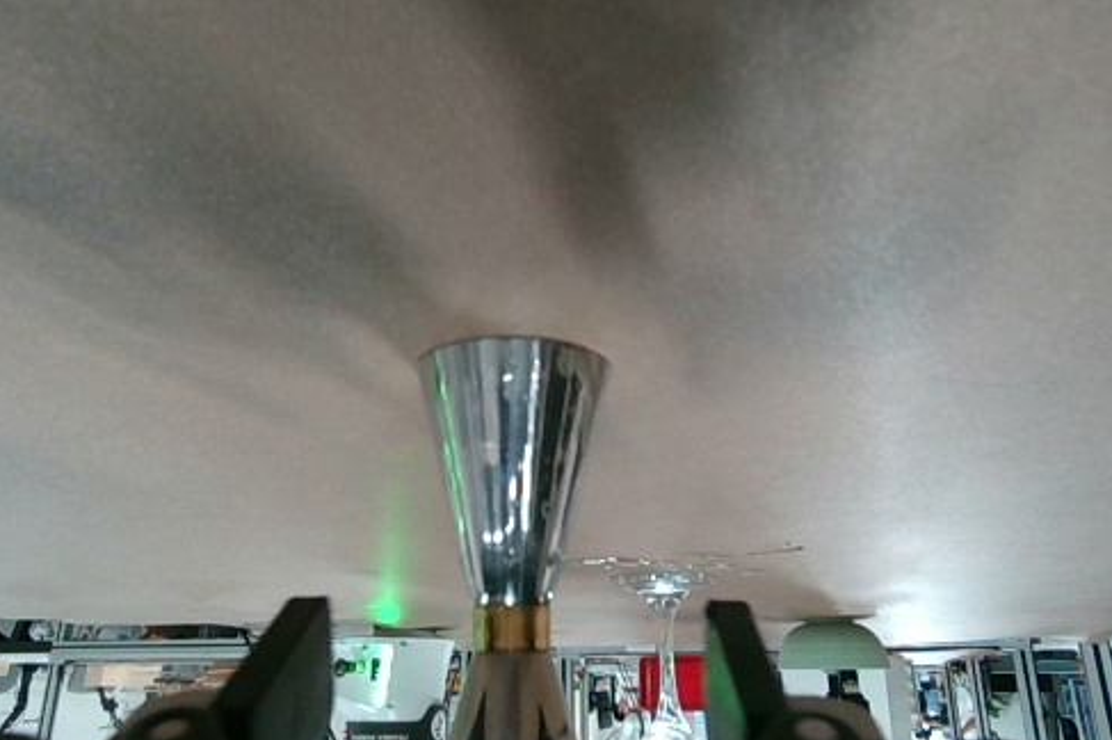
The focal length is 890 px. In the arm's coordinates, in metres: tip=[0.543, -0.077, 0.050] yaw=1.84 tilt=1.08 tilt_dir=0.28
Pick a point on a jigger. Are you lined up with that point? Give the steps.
Jigger: at (510, 400)
Where the gripper would land if lowered straight down: (515, 666)
Error right in the image ≈ -0.001 m
Error up in the image ≈ 0.013 m
Image right, in the arm's axes = (cos(yaw), sin(yaw)) = (cos(1.84), sin(1.84)) = (-0.266, 0.964)
Image up, in the arm's axes = (-sin(yaw), cos(yaw)) = (-0.964, -0.266)
Move = error right × image right + error up × image up = -0.001 × (-0.266, 0.964) + 0.013 × (-0.964, -0.266) = (-0.012, -0.004) m
Goal = tip + move = (0.543, -0.077) + (-0.012, -0.004) = (0.531, -0.081) m
Length of the move = √((-0.012)² + (-0.004)²) = 0.013 m
Lined up (within 0.02 m)? 0.013 < 0.02, so yes
